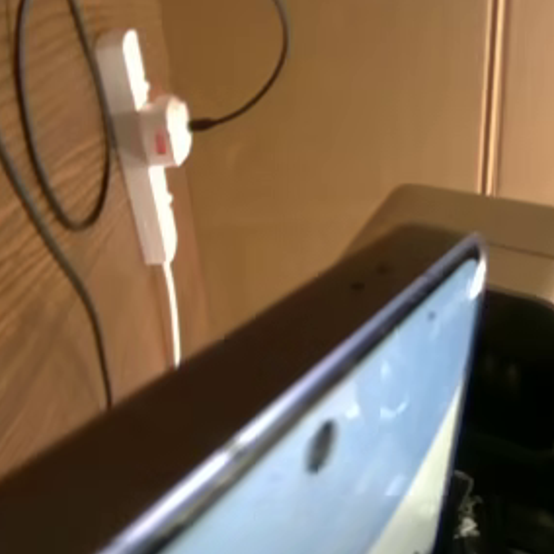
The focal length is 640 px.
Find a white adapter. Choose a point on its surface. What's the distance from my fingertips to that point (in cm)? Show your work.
Where the fingertips would meet: pixel (251, 541), depth ≈ 9.5 cm
White adapter: pixel (149, 121), depth ≈ 52.1 cm
Ahead = object depth − fingertip depth = 52.1 − 9.5 = 42.6 cm
Right of the fingertips ≈ -8.8 cm
Down from the fingertips ≈ -19.4 cm
Distance = √(ahead² + right² + down²) = √(42.6² + (-8.8)² + (-19.4)²) = 47.6 cm
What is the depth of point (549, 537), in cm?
13.2
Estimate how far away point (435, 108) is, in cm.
88.1
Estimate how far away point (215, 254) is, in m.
0.99
